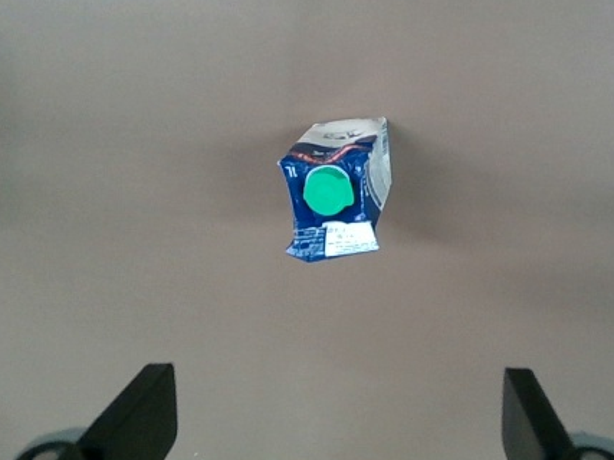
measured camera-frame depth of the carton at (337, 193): 37.7cm
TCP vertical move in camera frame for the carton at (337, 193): Up
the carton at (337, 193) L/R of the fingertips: Left
